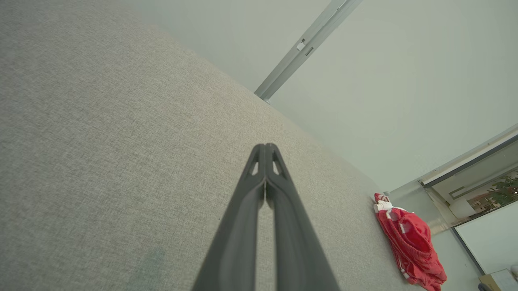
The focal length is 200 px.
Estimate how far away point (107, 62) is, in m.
0.23
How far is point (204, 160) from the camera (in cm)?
23.4
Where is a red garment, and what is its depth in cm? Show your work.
Pixel: (405, 228)
Endpoints: (392, 248), (429, 233)
Span in pixels = √((429 − 392)² + (248 − 233)²) = 40 px
Physical span ≈ 7.9 cm
Distance = focal length × physical span / span in pixels = 200 × 7.9 / 40 = 39.5 cm
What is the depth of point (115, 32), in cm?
27.5
